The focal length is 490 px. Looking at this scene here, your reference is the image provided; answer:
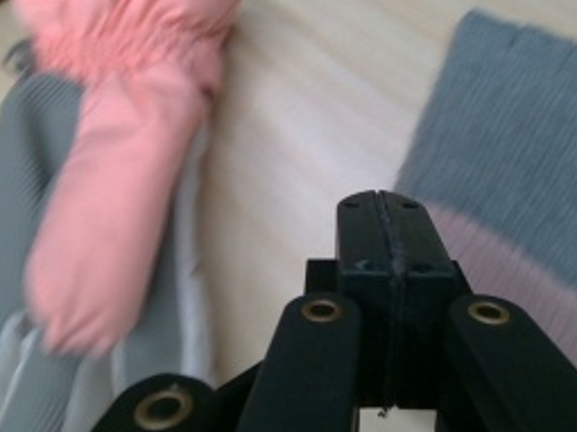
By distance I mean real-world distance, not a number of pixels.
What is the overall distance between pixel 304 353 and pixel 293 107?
0.526 feet

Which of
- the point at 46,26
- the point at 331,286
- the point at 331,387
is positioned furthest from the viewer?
the point at 46,26

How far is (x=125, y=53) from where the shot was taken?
185 mm

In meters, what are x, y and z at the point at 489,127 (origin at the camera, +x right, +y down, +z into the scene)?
(0.080, -0.035, 0.189)

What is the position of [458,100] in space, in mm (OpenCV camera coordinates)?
(70, -48, 197)

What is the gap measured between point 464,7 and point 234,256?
152 millimetres

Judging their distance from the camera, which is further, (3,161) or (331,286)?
(3,161)

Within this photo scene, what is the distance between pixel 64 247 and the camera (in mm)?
135

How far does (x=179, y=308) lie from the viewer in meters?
0.155

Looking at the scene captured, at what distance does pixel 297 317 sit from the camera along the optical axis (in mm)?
70

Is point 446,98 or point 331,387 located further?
point 446,98

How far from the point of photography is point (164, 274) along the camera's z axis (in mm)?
160

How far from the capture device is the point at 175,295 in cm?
15.7

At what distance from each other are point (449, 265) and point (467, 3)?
0.607 ft

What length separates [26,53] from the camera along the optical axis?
194 mm

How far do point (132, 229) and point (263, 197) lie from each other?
0.062m

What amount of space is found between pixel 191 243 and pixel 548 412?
0.430 feet

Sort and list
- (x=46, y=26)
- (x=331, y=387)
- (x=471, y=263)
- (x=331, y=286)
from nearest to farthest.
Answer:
(x=331, y=387) → (x=331, y=286) → (x=471, y=263) → (x=46, y=26)

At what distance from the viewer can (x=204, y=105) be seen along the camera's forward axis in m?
0.189

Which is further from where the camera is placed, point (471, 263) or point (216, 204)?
point (216, 204)

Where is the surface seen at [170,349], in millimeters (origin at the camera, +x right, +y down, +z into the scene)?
(-34, 39, 150)

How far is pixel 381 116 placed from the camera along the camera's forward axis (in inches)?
7.88

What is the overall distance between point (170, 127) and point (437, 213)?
0.099 metres
